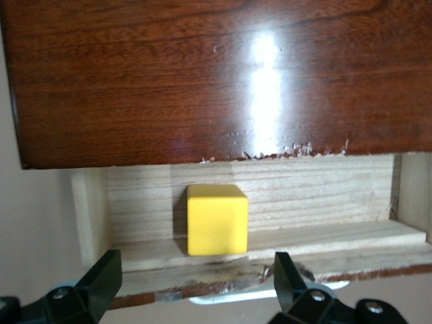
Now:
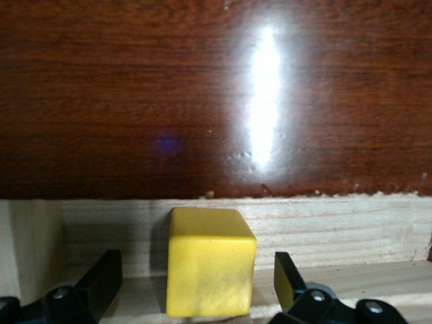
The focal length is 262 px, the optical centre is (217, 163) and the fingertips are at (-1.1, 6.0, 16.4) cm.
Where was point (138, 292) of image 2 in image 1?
[165, 247]
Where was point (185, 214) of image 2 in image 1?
[197, 187]
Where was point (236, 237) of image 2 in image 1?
[233, 196]
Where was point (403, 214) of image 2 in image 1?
[365, 183]
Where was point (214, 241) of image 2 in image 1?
[218, 200]
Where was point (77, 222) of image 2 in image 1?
[119, 199]
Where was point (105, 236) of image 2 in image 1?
[139, 209]
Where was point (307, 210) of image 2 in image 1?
[289, 183]
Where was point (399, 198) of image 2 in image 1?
[361, 169]
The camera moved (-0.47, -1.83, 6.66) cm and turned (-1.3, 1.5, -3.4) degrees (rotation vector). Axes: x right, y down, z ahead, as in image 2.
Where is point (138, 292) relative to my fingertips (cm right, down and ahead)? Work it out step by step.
Same point in image 1: (165, 247)
Lens distortion: small
Without the rotation = (165, 247) rotated by (1.3, -1.5, 3.4) degrees = (153, 238)
Shift in y = 238 - 292 = -54 px
Pixels from centre = 238 - 163 = 75 px
Depth = (focal length · move down - pixels from centre · move ahead) / shift = (262 · (-1.83) - 75 · 6.66) / (-54) = (-479.46 - 499.5) / (-54) = -978.96 / (-54) = 18.1 cm
Right of the camera ≈ -5.6 cm
Down from the camera ≈ 9.0 cm
Offset = (right, down, depth) - fingertips = (-5.6, 9.0, 18.1) - (-1.1, 6.0, 16.4) = (-4.5, 3.0, 1.7) cm
Between the fingers? no
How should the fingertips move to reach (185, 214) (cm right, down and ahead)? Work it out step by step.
Same point in image 1: (197, 187)
Lens distortion: small
Without the rotation = (197, 187) rotated by (1.3, -1.5, 3.4) degrees = (189, 180)
Shift in y = 180 - 214 = -34 px
Pixels from centre = 180 - 163 = 17 px
Depth = (focal length · move down - pixels from centre · move ahead) / shift = (262 · (-1.83) - 17 · 6.66) / (-34) = (-479.46 - 113.22) / (-34) = -592.68 / (-34) = 17.4 cm
Right of the camera = (x - centre x) · depth / focal length = (185 - 217) · 17.4 / 262 = -2.1 cm
Down from the camera = (y - centre y) · depth / focal length = (214 - 163) · 17.4 / 262 = 3.4 cm
Offset = (right, down, depth) - fingertips = (-2.1, 3.4, 17.4) - (-1.1, 6.0, 16.4) = (-1.0, -2.6, 1.0) cm
Between the fingers? no
